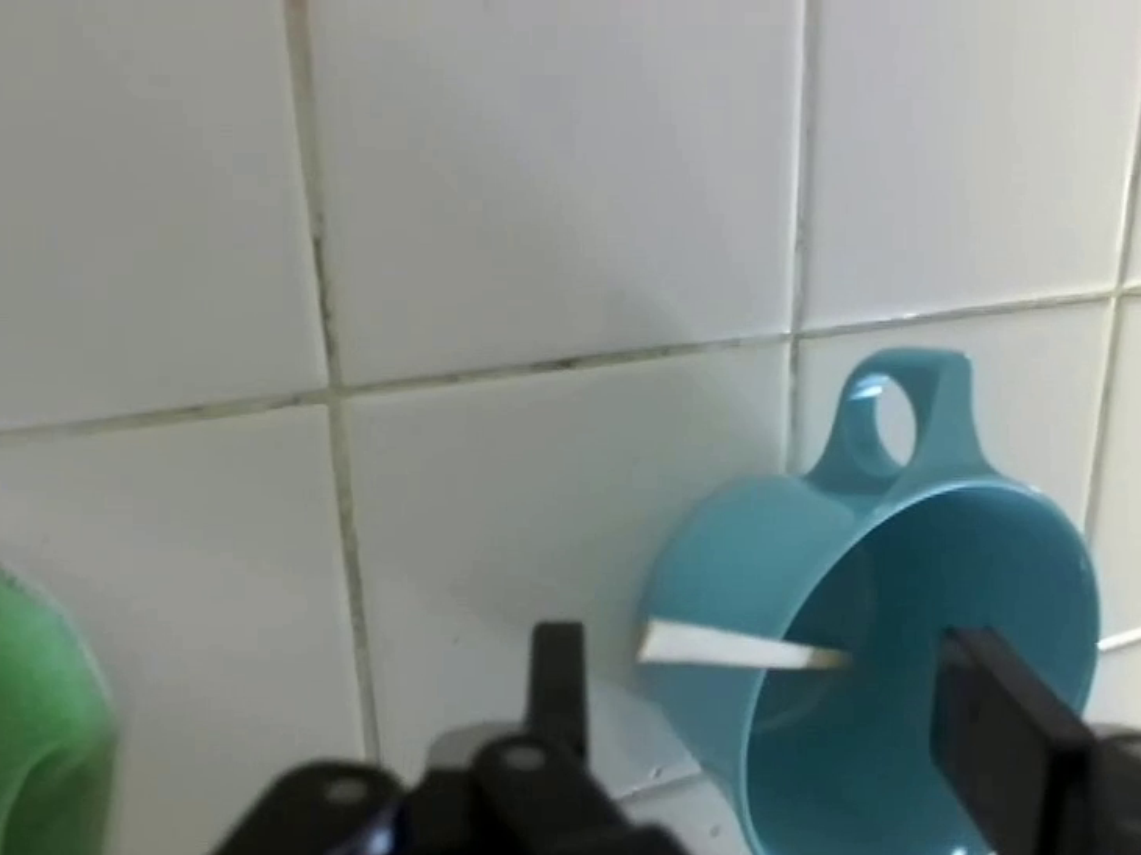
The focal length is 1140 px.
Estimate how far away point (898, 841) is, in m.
0.256
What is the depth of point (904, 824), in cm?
25.8
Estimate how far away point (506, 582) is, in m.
0.254
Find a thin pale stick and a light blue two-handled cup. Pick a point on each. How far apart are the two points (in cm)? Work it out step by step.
Thin pale stick: pixel (728, 646), depth ~ 22.4 cm
Light blue two-handled cup: pixel (723, 562), depth ~ 24.3 cm
Offset in the image plane ~ 1.7 cm
Depth offset = 24.3 - 22.4 = 1.9 cm
Distance = sqrt(offset in the image plane**2 + depth offset**2) = sqrt(1.7**2 + 1.9**2) = 2.5 cm
